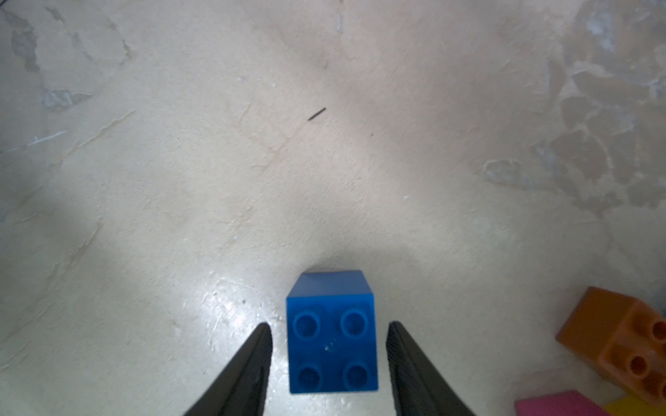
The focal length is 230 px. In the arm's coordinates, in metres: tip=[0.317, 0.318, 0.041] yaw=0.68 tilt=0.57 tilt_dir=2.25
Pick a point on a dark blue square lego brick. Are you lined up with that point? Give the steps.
Dark blue square lego brick: pixel (331, 335)
Where the gripper would land: (330, 339)
Offset right in the picture ≈ -0.001 m
Offset up in the picture ≈ 0.007 m
Picture right, in the arm's axes = (cos(yaw), sin(yaw)) = (cos(0.68), sin(0.68)) = (0.778, 0.629)
Picture up, in the arm's axes = (-sin(yaw), cos(yaw)) = (-0.629, 0.778)
Move = offset right × picture right + offset up × picture up = -0.001 × (0.778, 0.629) + 0.007 × (-0.629, 0.778) = (-0.005, 0.005) m
Target = tip + move = (0.317, 0.318) + (-0.005, 0.005) = (0.312, 0.323) m
Distance to move = √((-0.005)² + 0.005²) = 0.007 m
Lined up (within 0.02 m)? 0.007 < 0.02, so yes
